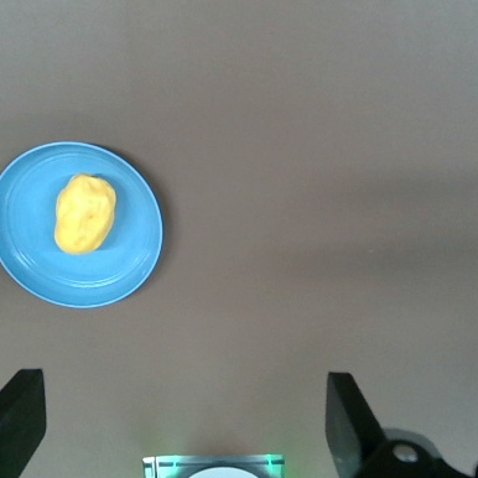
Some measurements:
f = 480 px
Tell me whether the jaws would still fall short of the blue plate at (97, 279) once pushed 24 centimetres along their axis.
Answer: Yes.
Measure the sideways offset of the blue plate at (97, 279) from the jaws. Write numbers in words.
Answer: Fourteen centimetres to the left.
